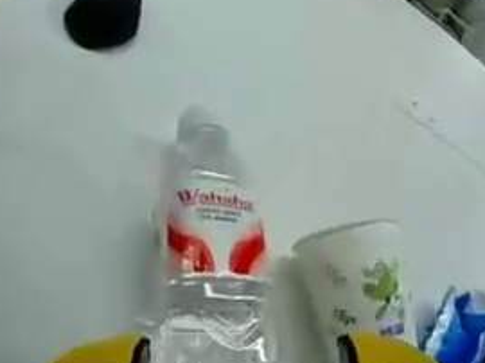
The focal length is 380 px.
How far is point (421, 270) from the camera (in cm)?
30.2
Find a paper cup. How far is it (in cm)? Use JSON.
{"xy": [349, 265], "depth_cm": 19.6}
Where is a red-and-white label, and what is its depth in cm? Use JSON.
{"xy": [214, 223], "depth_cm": 17.0}
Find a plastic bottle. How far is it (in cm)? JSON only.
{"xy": [214, 362], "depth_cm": 15.3}
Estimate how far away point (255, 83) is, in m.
0.34
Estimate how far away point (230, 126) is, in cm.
29.3
